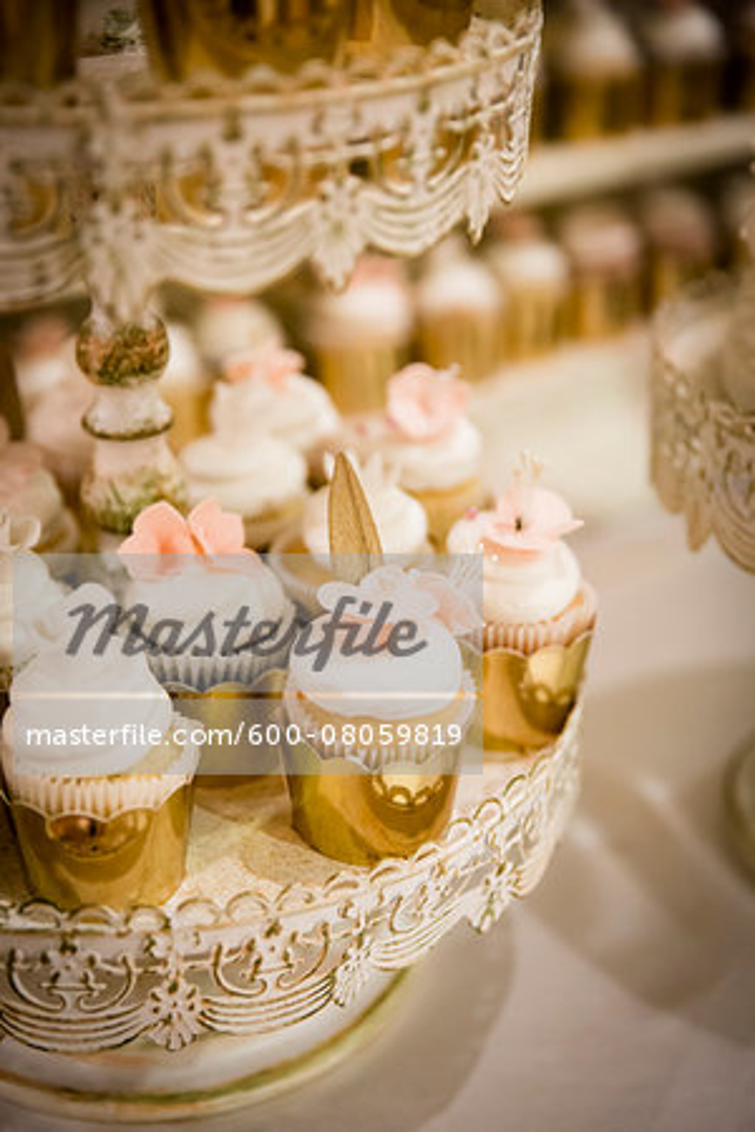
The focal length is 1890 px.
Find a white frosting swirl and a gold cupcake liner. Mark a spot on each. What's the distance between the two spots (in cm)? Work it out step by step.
White frosting swirl: at (381, 677), depth ≈ 65.3 cm
Gold cupcake liner: at (368, 793), depth ≈ 66.3 cm
Gap in the image plane ≈ 4.2 cm
Depth gap = 66.3 − 65.3 = 1.0 cm
Total distance = √(gap in the image plane² + depth gap²) = √(4.2² + 1.0²) = 4.3 cm
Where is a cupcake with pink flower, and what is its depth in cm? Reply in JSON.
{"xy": [527, 612], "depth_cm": 70.9}
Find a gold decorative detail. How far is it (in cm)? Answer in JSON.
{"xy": [351, 524], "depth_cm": 68.3}
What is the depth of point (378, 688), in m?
0.651
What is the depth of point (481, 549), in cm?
72.7
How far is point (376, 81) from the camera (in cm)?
57.8
